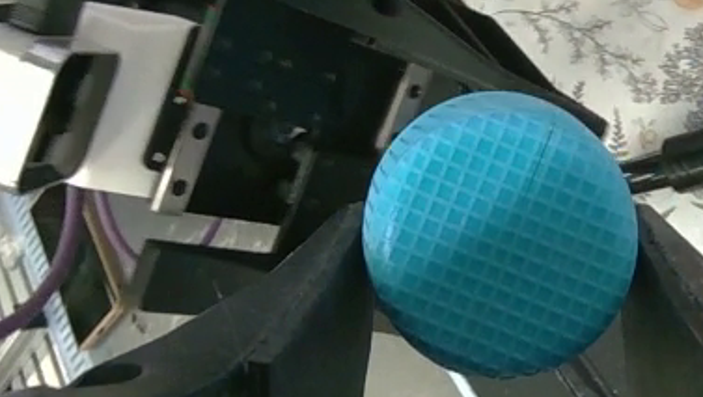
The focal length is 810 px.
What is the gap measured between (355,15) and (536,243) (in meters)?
0.149

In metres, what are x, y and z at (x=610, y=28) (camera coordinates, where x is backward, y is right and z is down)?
(-0.461, 0.155, -0.101)

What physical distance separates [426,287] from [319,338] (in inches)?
0.84

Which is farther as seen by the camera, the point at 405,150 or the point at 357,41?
the point at 357,41

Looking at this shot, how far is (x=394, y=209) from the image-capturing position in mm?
116

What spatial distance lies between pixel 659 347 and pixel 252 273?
0.578 feet

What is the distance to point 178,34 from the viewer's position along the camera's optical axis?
0.828 ft

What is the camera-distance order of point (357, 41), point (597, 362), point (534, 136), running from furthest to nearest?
point (597, 362), point (357, 41), point (534, 136)

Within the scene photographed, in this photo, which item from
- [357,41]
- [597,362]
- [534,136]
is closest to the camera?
[534,136]

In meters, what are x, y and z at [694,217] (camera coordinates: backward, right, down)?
(-0.425, 0.189, 0.012)

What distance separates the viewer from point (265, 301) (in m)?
0.099

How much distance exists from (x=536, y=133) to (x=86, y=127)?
0.165 meters

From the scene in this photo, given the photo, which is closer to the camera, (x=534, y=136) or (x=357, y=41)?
(x=534, y=136)

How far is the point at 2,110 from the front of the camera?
22.3 centimetres

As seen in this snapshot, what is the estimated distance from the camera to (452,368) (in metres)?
0.121

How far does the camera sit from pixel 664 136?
438mm

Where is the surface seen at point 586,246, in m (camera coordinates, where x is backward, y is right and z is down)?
(-0.112, 0.033, 0.007)

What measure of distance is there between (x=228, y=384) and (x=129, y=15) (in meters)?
0.191

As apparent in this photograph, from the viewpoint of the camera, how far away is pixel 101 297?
789mm

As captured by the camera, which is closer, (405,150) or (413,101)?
(405,150)

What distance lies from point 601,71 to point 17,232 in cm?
68.2

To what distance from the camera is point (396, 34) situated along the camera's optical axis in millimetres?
247

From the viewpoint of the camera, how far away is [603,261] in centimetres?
11.2
